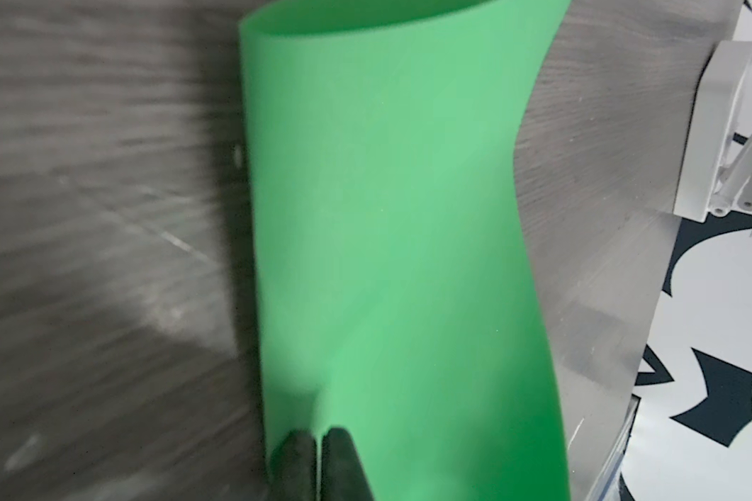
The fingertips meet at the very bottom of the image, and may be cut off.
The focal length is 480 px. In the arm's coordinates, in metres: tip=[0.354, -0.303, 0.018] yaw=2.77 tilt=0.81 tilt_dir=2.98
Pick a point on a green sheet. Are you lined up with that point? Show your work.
Green sheet: at (361, 307)
Going straight down, the gripper lands at: (294, 451)
Gap right in the image ≈ 0.016 m
Gap up in the image ≈ 0.025 m
Image right, in the arm's axes = (cos(yaw), sin(yaw)) = (cos(2.77), sin(2.77)) = (-0.932, 0.363)
Image up, in the arm's axes = (-sin(yaw), cos(yaw)) = (-0.363, -0.932)
Move = gap right × image right + gap up × image up = 0.016 × (-0.932, 0.363) + 0.025 × (-0.363, -0.932) = (-0.024, -0.017) m
Target = tip + move = (0.354, -0.303) + (-0.024, -0.017) = (0.330, -0.320) m
Distance to move = √((-0.024)² + (-0.017)²) = 0.029 m
Lined up (within 0.02 m)? 0.029 ≥ 0.02, so no
